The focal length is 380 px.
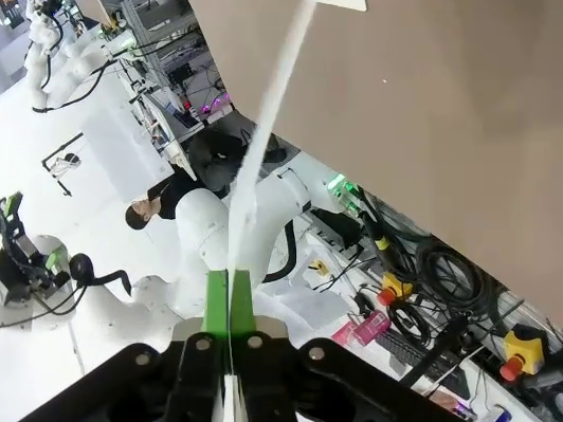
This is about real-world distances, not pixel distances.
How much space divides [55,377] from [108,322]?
2415 millimetres

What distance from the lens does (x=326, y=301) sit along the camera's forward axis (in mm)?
992

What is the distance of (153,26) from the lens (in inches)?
79.93

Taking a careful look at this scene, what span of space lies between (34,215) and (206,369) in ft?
10.481

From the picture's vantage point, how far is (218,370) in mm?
94

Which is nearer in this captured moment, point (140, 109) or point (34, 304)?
point (34, 304)

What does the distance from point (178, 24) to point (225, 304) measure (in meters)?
2.309

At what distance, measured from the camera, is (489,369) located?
77.9 centimetres

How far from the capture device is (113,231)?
9.383ft

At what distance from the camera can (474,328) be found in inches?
29.36

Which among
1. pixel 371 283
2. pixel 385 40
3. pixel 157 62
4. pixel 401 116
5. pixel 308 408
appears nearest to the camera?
pixel 308 408

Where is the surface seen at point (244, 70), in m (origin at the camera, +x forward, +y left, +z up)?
(0.674, 0.066, 0.260)

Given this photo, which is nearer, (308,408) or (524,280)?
(308,408)

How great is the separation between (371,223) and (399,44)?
51.3 cm

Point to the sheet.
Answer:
(268, 132)

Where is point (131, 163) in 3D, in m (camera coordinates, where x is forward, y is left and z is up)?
(2.319, 0.958, 0.304)

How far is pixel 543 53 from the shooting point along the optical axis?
21.2 cm

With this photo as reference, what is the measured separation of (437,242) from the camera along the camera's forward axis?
71.9cm
